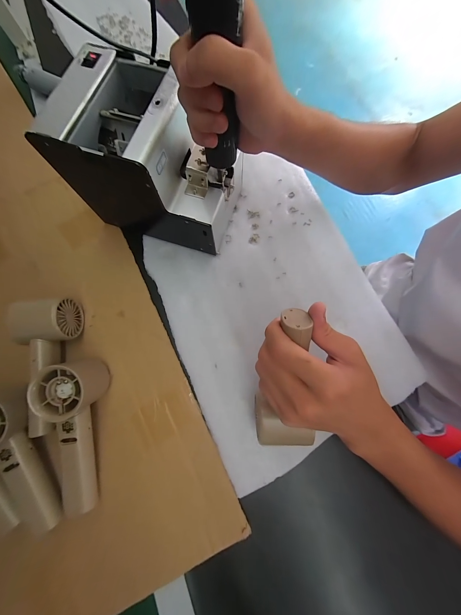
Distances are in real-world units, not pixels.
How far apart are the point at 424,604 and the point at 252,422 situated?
1.140ft

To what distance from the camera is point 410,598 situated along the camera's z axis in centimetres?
30.3

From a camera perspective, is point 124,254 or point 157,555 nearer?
point 157,555

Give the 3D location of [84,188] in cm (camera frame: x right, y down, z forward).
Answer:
(-17.9, -14.5, 27.4)

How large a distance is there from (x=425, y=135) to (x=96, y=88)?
375 mm

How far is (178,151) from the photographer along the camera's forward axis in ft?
0.875

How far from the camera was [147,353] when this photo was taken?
295mm

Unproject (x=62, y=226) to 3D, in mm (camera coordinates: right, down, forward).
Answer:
(-254, -122, 340)

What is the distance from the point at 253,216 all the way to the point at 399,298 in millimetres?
275

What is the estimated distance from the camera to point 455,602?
0.304 metres

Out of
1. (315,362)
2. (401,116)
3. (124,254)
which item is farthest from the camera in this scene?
(401,116)

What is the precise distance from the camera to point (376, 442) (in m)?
0.194

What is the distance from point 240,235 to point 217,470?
0.314 m

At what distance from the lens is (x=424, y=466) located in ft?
0.642

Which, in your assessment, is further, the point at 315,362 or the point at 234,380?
the point at 234,380

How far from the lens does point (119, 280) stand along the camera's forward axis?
12.68 inches

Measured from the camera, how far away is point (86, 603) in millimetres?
242

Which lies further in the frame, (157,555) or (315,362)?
(157,555)

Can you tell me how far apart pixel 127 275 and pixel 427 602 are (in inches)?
23.90

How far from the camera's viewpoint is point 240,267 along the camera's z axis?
0.323 m

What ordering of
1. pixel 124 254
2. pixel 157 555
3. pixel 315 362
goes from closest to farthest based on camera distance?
pixel 315 362
pixel 157 555
pixel 124 254

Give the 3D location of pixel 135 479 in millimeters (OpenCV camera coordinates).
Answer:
(-111, 201, 262)

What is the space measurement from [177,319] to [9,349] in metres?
0.221
